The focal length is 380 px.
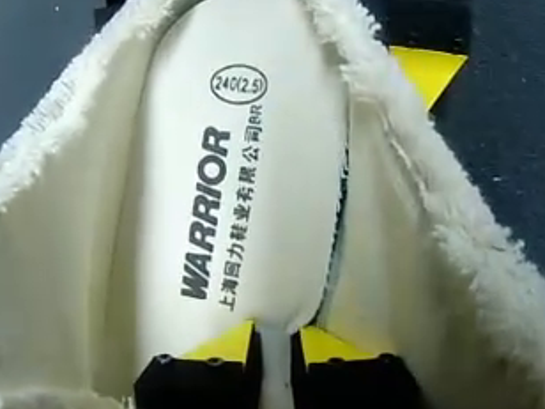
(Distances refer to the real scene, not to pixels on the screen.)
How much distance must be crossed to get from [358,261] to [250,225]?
0.030m

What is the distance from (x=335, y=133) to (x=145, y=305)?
0.071 m

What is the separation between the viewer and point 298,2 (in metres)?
0.093

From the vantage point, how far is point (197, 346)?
0.328 ft

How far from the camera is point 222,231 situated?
10.0 centimetres

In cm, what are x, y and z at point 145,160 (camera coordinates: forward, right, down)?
(10.2, -3.6, -1.2)

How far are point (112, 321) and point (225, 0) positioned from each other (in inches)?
3.91

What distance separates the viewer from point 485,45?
0.104m

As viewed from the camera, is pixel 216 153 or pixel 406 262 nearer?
pixel 406 262

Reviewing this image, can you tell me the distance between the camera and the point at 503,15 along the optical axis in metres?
0.102

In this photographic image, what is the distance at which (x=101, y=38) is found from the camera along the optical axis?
83 millimetres

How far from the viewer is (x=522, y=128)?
0.100 m

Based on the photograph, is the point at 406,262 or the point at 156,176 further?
the point at 156,176

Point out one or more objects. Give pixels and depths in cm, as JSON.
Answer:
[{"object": "insole", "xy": [241, 179], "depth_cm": 9.9}]

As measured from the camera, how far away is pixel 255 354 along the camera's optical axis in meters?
0.093

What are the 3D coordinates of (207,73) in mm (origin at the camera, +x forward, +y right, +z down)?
(99, -18, -36)

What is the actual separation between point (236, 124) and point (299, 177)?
2.2 cm
